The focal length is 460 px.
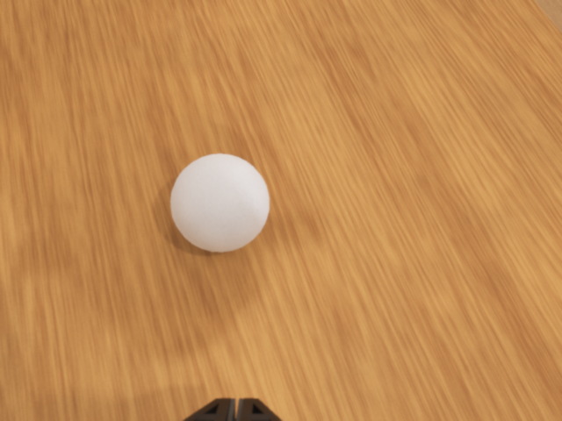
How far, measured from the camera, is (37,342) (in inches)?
6.79

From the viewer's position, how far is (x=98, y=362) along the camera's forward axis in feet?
0.568

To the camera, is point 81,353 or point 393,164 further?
point 393,164

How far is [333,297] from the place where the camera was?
20.2 centimetres

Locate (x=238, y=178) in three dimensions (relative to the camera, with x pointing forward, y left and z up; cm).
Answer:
(17.6, 1.6, 1.2)

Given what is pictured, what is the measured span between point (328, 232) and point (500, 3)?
243 mm

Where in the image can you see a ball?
[219,203]

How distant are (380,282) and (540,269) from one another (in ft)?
0.284

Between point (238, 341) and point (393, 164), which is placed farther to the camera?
point (393, 164)

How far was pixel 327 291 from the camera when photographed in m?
0.203

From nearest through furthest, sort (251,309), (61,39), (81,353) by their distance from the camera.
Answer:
1. (81,353)
2. (251,309)
3. (61,39)

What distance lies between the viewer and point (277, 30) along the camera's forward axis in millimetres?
278

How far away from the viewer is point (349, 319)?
0.653ft

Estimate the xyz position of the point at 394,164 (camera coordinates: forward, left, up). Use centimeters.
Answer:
(24.5, -6.1, 2.5)

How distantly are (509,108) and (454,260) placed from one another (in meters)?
0.120

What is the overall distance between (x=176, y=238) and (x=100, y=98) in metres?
0.086

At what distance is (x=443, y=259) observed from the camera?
222 mm

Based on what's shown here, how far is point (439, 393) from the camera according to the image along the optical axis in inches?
7.51
